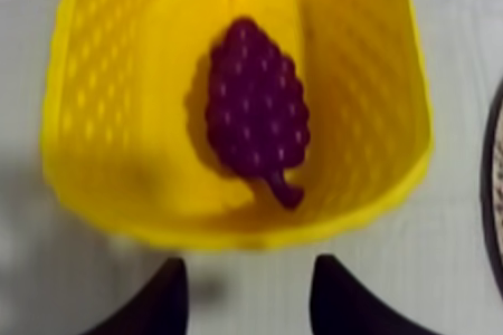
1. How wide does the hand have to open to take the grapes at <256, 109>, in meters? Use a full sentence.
The span of the grapes at <256, 109> from edge to edge is 0.069 meters.
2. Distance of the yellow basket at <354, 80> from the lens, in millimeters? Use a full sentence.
Relative to the camera, the yellow basket at <354, 80> sits at a depth of 275 millimeters.
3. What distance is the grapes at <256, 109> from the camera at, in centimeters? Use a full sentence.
The distance from the camera to the grapes at <256, 109> is 27.0 centimeters.
